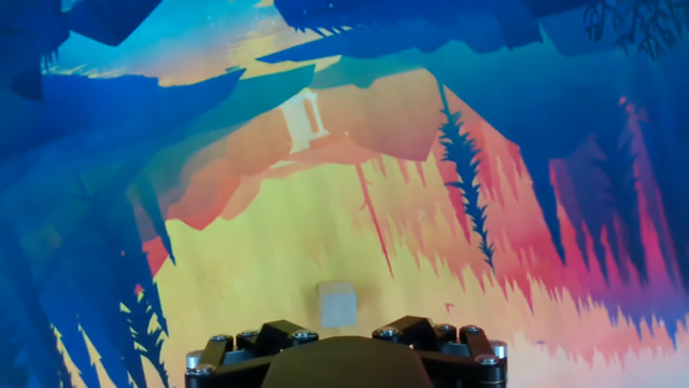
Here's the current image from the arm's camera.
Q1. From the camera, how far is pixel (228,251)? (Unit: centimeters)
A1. It's 28.7 centimeters away.

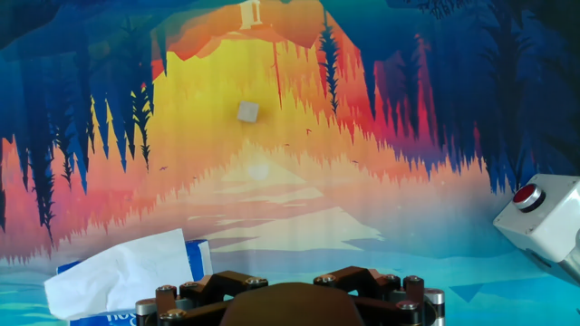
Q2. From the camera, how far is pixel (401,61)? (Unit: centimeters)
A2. It's 44.8 centimeters away.

